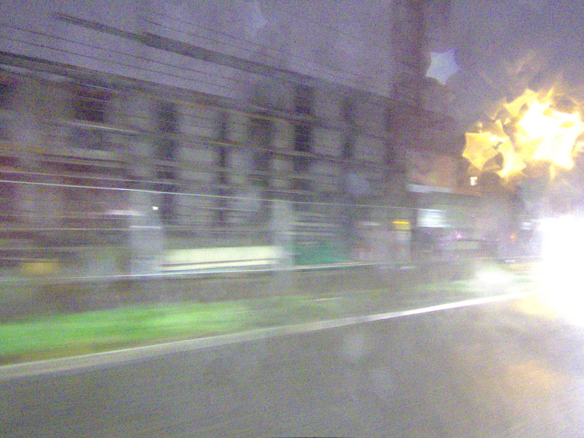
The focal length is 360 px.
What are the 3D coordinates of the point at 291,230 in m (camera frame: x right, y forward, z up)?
(0.01, 16.48, -0.51)

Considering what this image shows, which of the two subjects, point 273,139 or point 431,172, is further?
point 273,139

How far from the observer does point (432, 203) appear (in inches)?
609

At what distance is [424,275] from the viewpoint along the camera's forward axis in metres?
9.82

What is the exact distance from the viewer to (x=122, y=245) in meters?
16.5

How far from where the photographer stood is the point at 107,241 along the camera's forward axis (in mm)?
16278

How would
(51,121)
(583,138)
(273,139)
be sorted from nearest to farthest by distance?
(51,121)
(273,139)
(583,138)

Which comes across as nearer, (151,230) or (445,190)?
(445,190)

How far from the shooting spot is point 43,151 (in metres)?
15.3

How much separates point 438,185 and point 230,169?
35.2 ft

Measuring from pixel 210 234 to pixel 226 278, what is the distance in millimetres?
10043

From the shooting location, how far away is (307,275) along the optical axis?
9.34 metres

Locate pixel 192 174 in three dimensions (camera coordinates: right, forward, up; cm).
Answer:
(-486, 1801, 211)

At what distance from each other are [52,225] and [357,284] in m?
14.3

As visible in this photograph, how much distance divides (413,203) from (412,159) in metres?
3.32

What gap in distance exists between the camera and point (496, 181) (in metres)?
24.7

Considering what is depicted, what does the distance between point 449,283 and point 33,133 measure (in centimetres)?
1627

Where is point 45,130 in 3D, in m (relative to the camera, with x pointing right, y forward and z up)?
(-10.51, 16.03, 3.63)

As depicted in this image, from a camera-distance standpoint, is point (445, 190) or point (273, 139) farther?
point (273, 139)

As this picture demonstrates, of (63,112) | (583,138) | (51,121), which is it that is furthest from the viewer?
(583,138)

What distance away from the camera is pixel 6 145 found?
1460 cm

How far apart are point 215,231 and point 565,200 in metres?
29.1

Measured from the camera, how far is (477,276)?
9.75m
